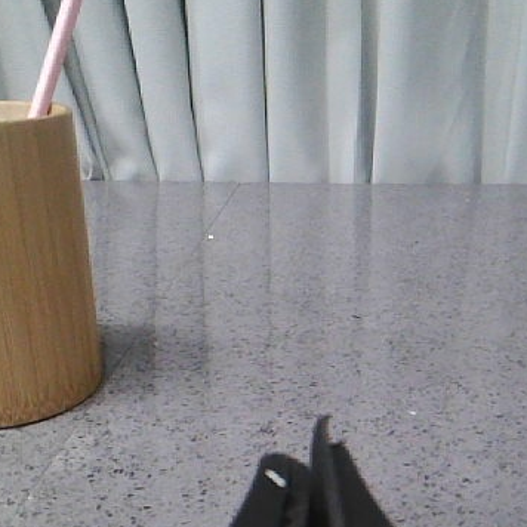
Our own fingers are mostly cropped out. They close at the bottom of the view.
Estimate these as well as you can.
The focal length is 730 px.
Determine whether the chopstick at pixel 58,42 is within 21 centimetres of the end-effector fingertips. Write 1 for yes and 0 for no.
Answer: 0
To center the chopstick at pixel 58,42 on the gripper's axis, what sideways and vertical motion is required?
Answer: 11.2 centimetres to the left, 6.7 centimetres up
